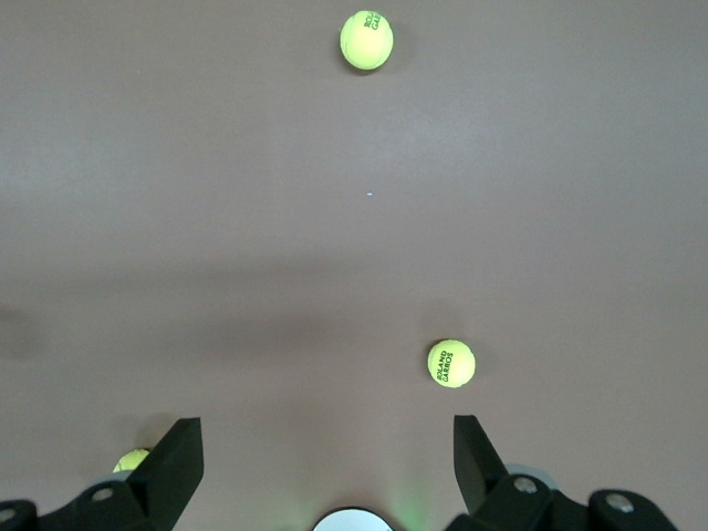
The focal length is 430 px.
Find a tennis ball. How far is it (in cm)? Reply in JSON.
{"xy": [367, 35], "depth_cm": 53.0}
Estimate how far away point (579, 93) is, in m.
0.594
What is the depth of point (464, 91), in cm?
59.6
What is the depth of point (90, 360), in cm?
67.3
